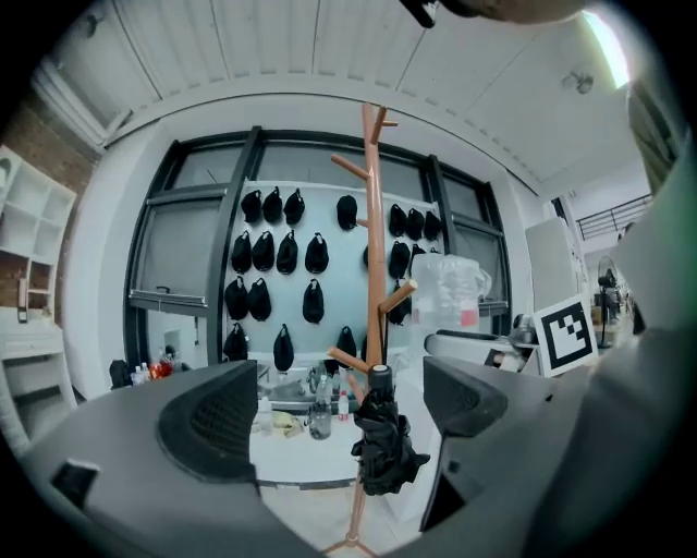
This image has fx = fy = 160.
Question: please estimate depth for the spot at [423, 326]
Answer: Roughly 0.568m from the viewpoint.

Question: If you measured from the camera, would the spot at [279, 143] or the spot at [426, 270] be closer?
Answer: The spot at [426, 270], I think.

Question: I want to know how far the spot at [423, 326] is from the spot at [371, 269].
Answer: Approximately 0.405m.

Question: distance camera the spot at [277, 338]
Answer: 0.937m or so.

